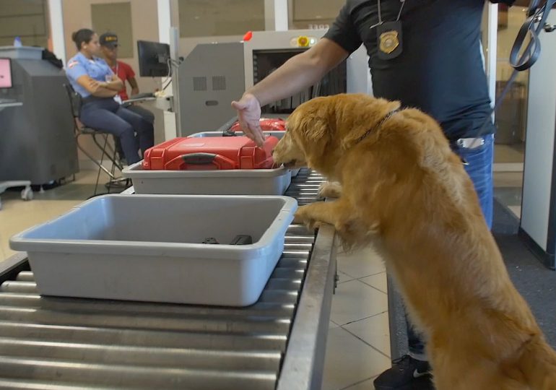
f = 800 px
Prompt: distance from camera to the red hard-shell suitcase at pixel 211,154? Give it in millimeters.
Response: Around 2546 millimeters.

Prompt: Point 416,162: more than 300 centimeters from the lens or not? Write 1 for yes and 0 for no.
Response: 0

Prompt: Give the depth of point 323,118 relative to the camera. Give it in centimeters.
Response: Around 249.3 centimeters.

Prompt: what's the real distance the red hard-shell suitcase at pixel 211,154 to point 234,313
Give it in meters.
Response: Around 0.787 meters.

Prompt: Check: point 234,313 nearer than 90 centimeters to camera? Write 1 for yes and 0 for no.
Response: 0

